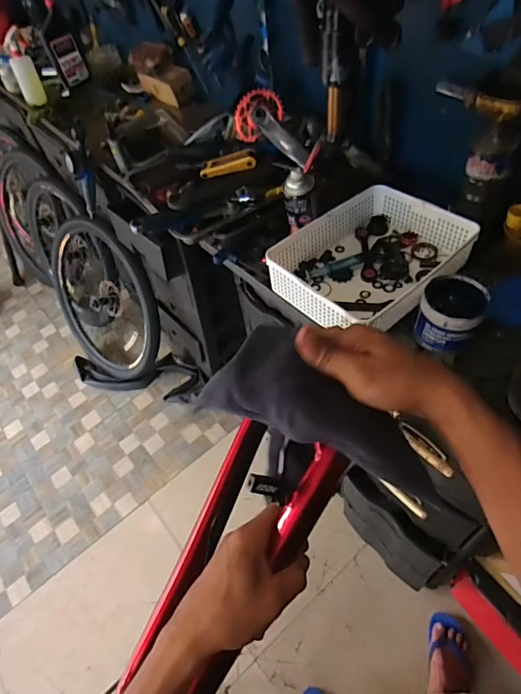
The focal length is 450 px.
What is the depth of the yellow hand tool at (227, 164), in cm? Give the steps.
Edges: (200, 171), (255, 158)
Physical size across the line of sight ≈ 12.8 cm
Apparent size = √((255 - 200)² + (171 - 158)²) = 57 px
Distance = focal length · physical size / apparent size = 450 · 12.8 / 57 = 101.1 cm
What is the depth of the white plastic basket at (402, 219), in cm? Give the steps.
Edges: (303, 315), (438, 206)
Physical size across the line of sight ≈ 32.5 cm
Apparent size = √((438 - 303)² + (315 - 206)²) = 174 px
Distance = focal length · physical size / apparent size = 450 · 32.5 / 174 = 84.1 cm
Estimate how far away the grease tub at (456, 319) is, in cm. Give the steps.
Edges: (451, 275), (451, 352)
Physical size across the line of sight ≈ 12.9 cm
Apparent size = 352 - 275 = 77 px
Distance = focal length · physical size / apparent size = 450 · 12.9 / 77 = 75.4 cm
